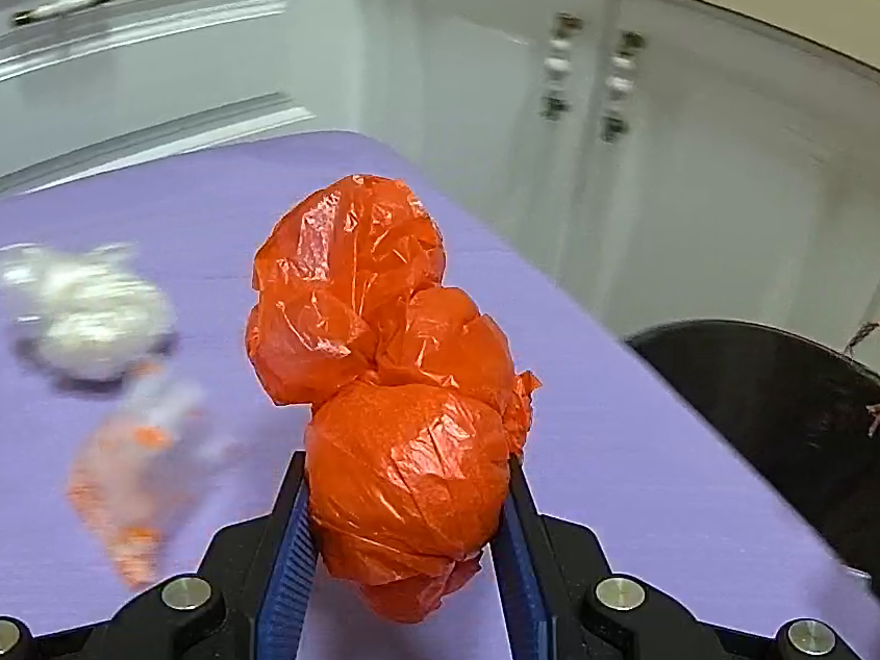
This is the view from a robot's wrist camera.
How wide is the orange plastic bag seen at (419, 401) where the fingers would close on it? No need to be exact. 42 millimetres.
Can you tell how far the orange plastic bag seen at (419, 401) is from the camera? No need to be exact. 110 millimetres.
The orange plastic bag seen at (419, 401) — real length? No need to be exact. 86 millimetres.
